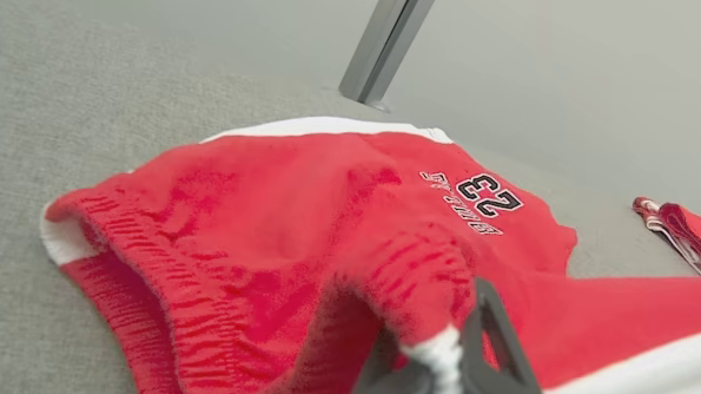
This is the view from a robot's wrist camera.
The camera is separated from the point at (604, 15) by 71 centimeters.
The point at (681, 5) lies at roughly 71 centimeters from the camera.
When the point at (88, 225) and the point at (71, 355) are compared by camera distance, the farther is the point at (88, 225).
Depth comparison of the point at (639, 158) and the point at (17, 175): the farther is the point at (639, 158).
